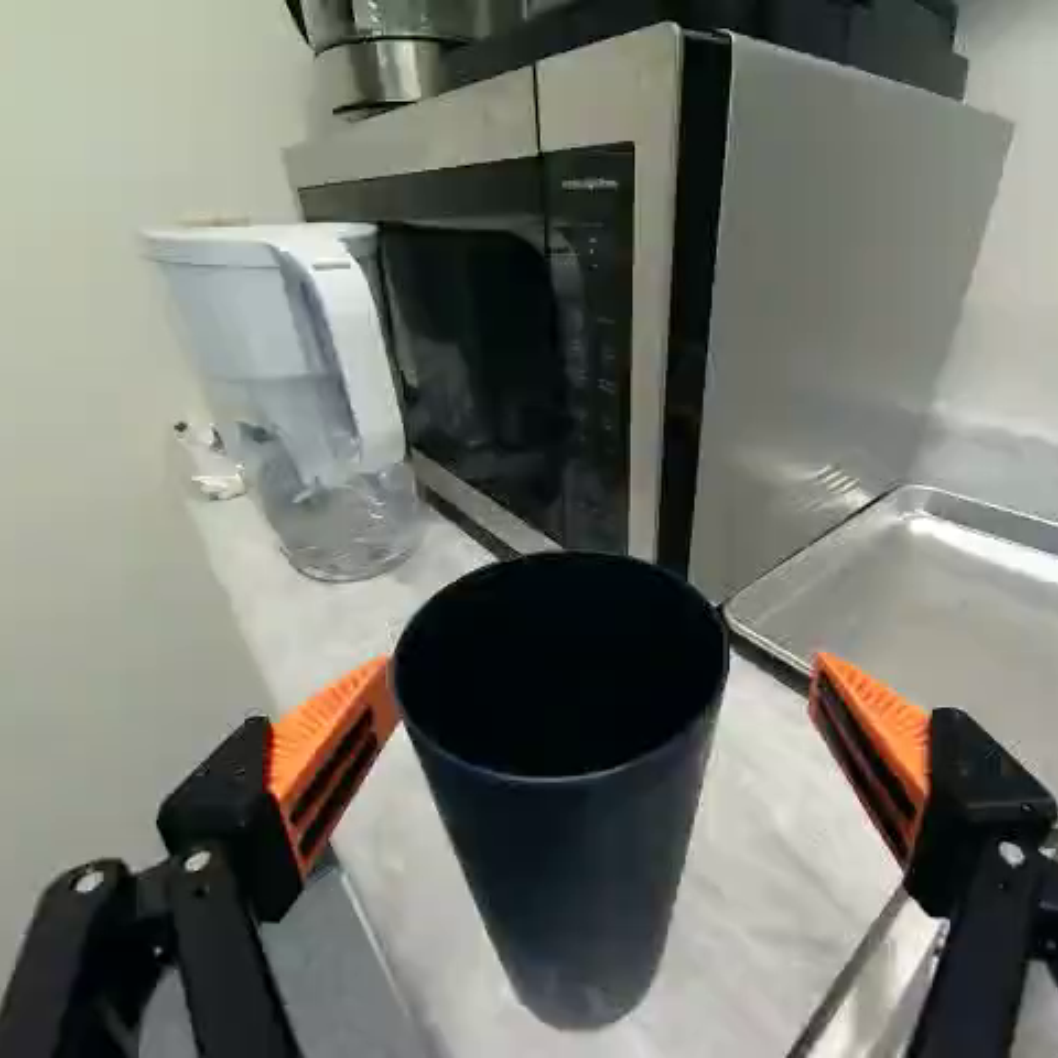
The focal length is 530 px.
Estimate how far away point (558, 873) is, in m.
0.12
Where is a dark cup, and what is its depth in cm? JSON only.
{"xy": [558, 682], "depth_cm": 19.9}
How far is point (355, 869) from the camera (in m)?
0.26
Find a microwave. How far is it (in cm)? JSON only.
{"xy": [679, 252], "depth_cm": 21.9}
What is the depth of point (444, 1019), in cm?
20.6
